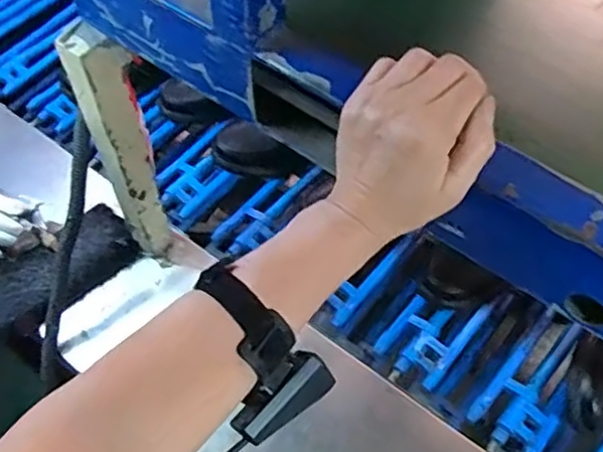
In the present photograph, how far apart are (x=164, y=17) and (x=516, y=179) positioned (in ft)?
1.02

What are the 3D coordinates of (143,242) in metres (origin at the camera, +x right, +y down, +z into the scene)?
(-0.203, 0.021, 0.829)

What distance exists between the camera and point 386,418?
76.5cm

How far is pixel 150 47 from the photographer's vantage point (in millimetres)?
569

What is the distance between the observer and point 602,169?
45.5 cm

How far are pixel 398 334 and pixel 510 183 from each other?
46.0 centimetres

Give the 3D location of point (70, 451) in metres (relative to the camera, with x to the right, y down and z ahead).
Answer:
(-0.112, 0.109, 0.301)

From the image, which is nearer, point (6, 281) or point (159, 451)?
point (159, 451)

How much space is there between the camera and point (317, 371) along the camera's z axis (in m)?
0.41

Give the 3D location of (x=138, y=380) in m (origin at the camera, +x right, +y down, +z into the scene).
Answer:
(-0.088, 0.083, 0.339)

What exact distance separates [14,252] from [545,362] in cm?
69.6

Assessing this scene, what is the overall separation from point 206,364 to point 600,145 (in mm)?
303

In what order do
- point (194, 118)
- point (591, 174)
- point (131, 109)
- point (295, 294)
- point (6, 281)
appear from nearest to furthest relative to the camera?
point (295, 294)
point (591, 174)
point (131, 109)
point (6, 281)
point (194, 118)

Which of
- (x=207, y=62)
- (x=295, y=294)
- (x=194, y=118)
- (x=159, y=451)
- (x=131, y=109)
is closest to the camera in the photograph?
(x=159, y=451)

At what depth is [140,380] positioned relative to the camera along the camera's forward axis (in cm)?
34.0

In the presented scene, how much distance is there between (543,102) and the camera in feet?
1.56

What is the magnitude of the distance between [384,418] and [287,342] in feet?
1.39

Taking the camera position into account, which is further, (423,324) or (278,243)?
(423,324)

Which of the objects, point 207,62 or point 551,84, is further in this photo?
point 207,62

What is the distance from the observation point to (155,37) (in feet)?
1.84

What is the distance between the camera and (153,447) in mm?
330

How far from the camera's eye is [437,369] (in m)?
0.81
